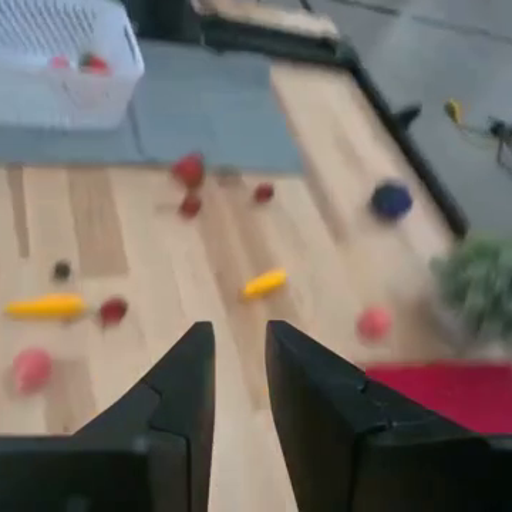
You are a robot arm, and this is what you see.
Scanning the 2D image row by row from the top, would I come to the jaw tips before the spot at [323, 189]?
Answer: no
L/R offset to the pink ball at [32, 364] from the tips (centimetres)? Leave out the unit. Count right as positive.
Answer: -13.4
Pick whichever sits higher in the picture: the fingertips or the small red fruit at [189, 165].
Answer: the small red fruit at [189, 165]
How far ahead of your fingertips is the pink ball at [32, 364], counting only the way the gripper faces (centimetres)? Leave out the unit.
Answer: 19.7
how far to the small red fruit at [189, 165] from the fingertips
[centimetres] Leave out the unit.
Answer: 43.5
